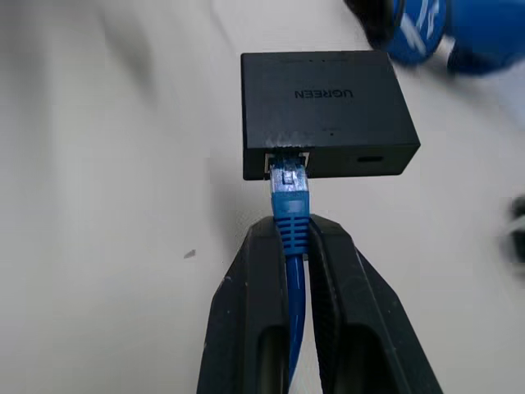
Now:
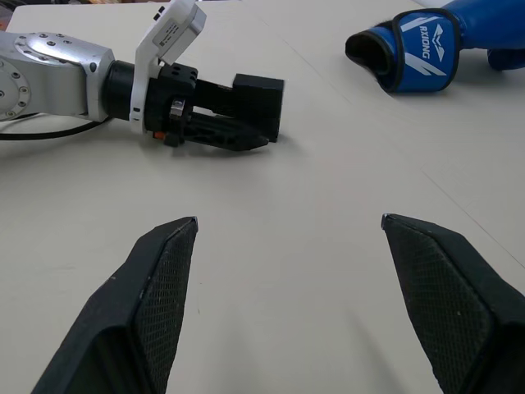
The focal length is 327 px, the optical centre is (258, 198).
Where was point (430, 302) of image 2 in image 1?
on the gripper
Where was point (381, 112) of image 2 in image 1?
hidden
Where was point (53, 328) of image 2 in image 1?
out of view
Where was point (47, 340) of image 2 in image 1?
out of view
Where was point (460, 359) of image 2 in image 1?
on the gripper
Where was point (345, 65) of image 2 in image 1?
[338, 8]
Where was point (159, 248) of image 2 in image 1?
on the gripper
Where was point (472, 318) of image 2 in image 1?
on the gripper
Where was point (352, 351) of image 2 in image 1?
hidden
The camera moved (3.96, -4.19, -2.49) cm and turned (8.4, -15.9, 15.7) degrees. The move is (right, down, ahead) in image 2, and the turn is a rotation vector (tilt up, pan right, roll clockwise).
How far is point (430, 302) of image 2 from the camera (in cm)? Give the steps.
Match in image 1: it moves with the camera, so can't triangulate
Depth ≈ 7.6 cm
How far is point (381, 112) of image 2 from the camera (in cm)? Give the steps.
Match in image 1: hidden, so can't triangulate
Depth ≈ 38.5 cm
